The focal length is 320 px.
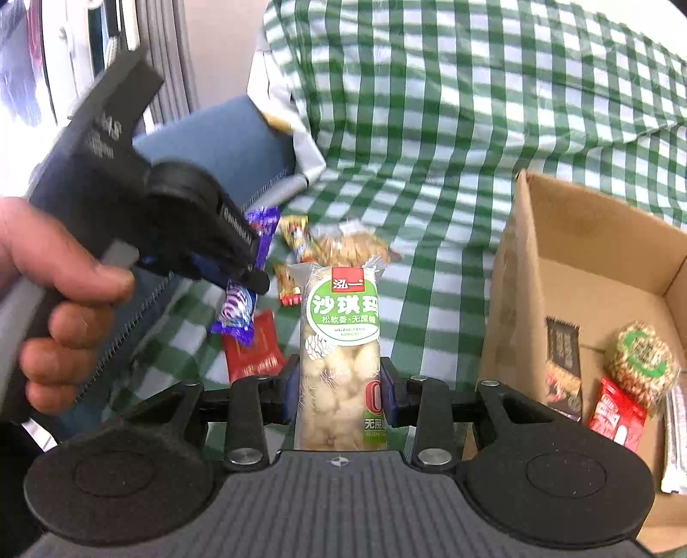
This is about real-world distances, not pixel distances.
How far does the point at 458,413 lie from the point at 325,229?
37.6 centimetres

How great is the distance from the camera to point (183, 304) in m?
0.30

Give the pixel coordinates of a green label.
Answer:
(341, 339)

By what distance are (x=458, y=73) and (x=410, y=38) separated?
0.11 meters

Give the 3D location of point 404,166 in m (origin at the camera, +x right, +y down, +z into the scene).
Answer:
(0.116, -0.219, 0.543)

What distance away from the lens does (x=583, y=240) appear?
29.8 cm

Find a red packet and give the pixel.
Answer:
(254, 351)

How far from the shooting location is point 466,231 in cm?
41.7

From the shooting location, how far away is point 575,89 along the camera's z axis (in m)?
0.38

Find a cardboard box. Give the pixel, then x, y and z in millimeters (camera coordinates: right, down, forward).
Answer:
(579, 241), at (284, -55, 301)

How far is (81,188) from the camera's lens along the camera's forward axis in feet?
0.33

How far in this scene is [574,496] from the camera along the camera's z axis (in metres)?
0.04

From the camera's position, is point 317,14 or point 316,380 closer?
point 316,380

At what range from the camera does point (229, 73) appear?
2.428 ft

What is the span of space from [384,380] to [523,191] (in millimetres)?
237

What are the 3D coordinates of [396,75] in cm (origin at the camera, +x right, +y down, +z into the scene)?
(9.4, -35.9, 45.2)

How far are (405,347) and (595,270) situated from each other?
0.27m

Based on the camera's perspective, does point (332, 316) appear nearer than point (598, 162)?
Yes

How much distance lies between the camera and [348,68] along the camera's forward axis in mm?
474

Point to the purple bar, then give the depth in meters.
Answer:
[238, 309], 0.235 meters

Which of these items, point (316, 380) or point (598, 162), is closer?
point (316, 380)
